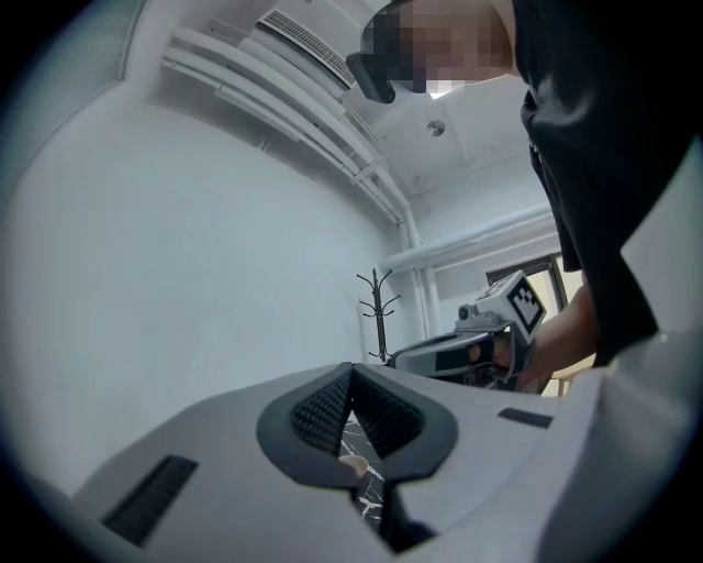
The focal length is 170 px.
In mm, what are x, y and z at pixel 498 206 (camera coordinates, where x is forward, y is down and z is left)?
(1546, -937, -1805)

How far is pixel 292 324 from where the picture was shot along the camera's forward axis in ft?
3.323

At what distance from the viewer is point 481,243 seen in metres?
1.543

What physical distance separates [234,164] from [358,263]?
141.0 centimetres

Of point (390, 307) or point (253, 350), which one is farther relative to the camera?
point (390, 307)

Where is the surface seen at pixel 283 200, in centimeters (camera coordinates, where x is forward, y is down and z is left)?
(118.6, -64.6, 53.5)

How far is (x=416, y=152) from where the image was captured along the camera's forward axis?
1.840 metres

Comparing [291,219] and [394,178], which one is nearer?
[291,219]

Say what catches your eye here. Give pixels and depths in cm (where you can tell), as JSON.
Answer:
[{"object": "bowl", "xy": [355, 465]}, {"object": "coat rack", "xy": [378, 296], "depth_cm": 136.9}]

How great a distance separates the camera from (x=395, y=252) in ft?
7.732

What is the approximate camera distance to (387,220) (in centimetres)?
262.0

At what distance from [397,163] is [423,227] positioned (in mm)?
946

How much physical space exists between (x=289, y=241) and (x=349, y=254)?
68.2cm

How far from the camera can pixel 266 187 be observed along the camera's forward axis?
1080 millimetres

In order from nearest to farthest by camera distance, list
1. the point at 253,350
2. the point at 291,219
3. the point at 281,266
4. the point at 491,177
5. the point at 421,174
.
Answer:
the point at 253,350 < the point at 281,266 < the point at 291,219 < the point at 491,177 < the point at 421,174

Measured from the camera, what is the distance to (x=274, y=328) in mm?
911

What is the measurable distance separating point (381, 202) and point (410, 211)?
40.1 cm

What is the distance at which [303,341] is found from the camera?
1041mm
